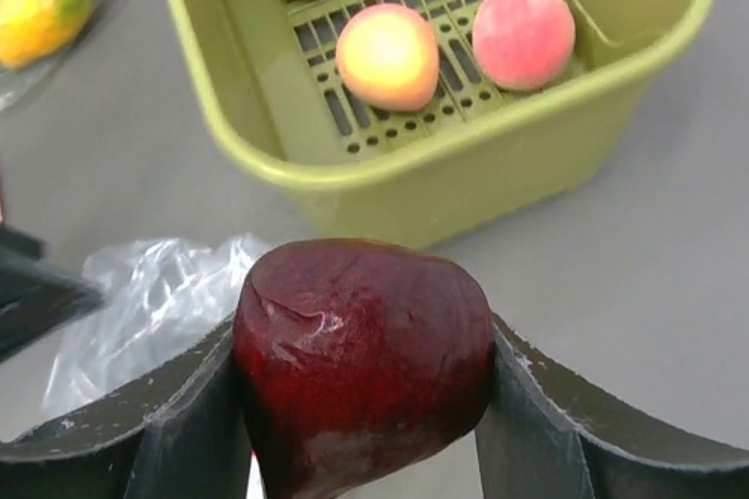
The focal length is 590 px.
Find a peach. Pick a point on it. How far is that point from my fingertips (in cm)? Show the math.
Where the fingertips would meet: at (367, 317), depth ≈ 14.9 cm
Peach: at (525, 32), depth ≈ 39.8 cm
Forward = object depth - fingertip depth = 39.8 - 14.9 = 24.9 cm
Right of the fingertips ≈ 10.0 cm
Down from the fingertips ≈ -15.8 cm
Total distance = √(forward² + right² + down²) = √(24.9² + 10.0² + (-15.8)²) = 31.1 cm
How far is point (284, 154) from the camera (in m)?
0.461
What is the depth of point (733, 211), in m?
0.417
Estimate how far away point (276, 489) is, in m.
0.113
